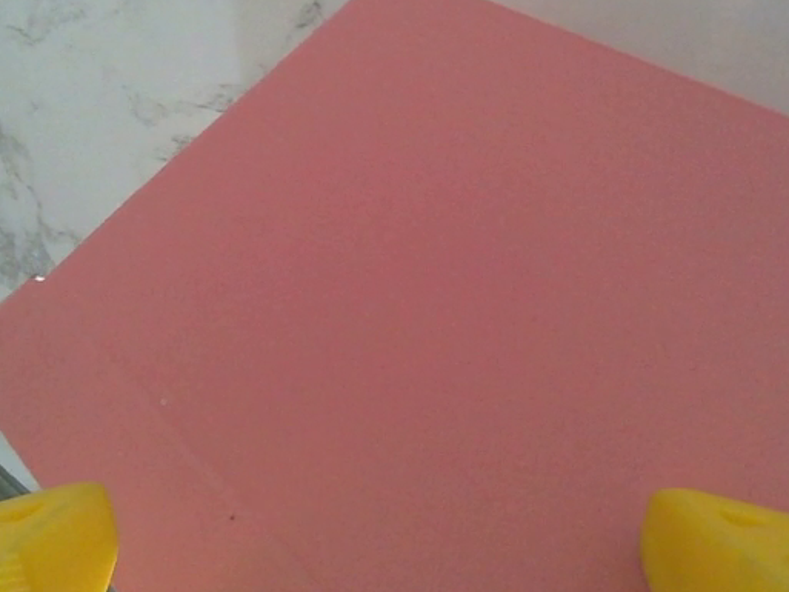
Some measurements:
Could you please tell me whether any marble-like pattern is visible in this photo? Yes, there is.
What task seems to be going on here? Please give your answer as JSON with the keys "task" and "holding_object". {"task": "unclear; the open gripper is positioned over a flat surface", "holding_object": false}
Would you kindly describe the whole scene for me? A flat, plain pinkish-red sheet or panel fills most of the view, lying at an angle over a pale surface with grey veining at the upper left. Two yellow gripper fingertips poke in at the lower left and lower right corners. Nothing is being held between them.
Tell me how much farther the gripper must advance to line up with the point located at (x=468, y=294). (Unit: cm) 4.4
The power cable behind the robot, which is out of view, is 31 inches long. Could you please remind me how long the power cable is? The power cable is 31 inches long.
